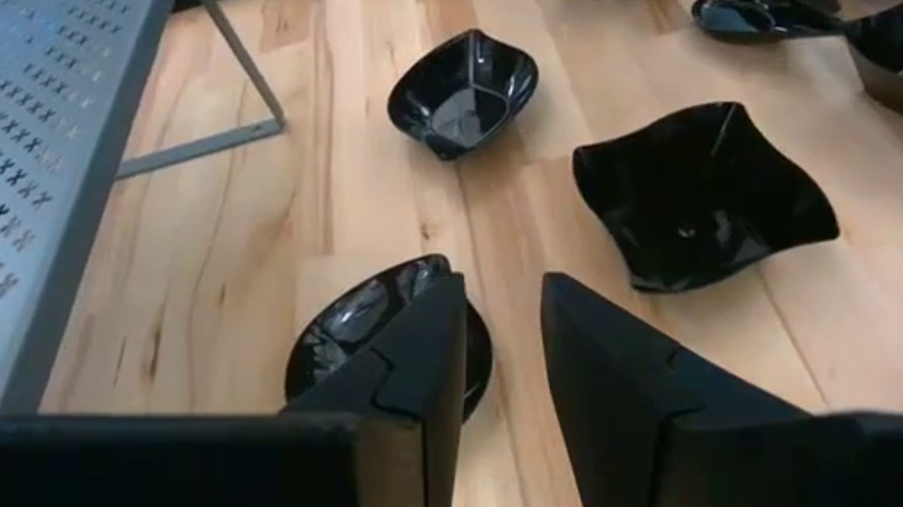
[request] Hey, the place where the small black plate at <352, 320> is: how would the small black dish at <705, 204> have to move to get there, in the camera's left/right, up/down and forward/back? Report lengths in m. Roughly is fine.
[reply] left: 0.17, then down: 0.05, then back: 0.02
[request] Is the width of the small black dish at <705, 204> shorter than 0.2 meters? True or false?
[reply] true
